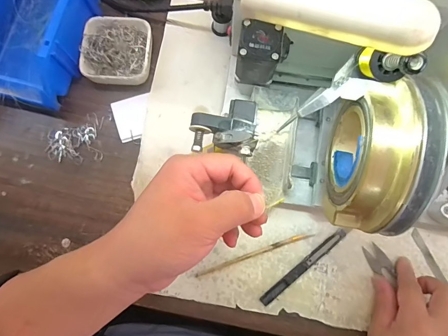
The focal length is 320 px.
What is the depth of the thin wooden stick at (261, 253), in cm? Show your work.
Edges: (194, 276), (308, 234)
Real span: about 14.3 cm
Span in the image = sqrt((308 - 194)^2 + (276 - 234)^2) = 121 px
Depth = focal length * real span / span in the image = 320 * 14.3 / 121 = 37.8 cm
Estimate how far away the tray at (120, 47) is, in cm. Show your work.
Edges: (79, 51), (151, 51)
Real span: about 9.1 cm
Span in the image = 151 - 79 = 72 px
Depth = focal length * real span / span in the image = 320 * 9.1 / 72 = 40.4 cm
